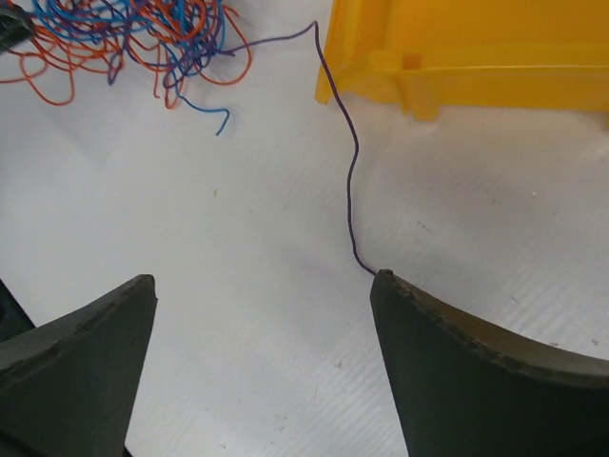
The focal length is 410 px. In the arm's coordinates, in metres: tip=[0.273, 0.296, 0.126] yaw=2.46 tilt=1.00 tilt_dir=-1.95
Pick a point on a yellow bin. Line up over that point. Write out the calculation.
Yellow bin: pixel (424, 54)
Spot straight below the gripper: (338, 263)
Error right in the picture: about 0.057 m
Error up in the picture: about 0.084 m
Picture right, in the arm's axes = (cos(yaw), sin(yaw)) = (cos(2.46), sin(2.46)) = (-0.777, 0.630)
Picture up, in the arm's axes = (-sin(yaw), cos(yaw)) = (-0.630, -0.777)
Move = error right * picture right + error up * picture up = 0.057 * (-0.777, 0.630) + 0.084 * (-0.630, -0.777) = (-0.097, -0.029) m
Target = tip + move = (0.273, 0.296) + (-0.097, -0.029) = (0.176, 0.267) m
Length of the move = sqrt((-0.097)^2 + (-0.029)^2) = 0.101 m
Lined up already (within 0.02 m)? 0.101 >= 0.02, so no
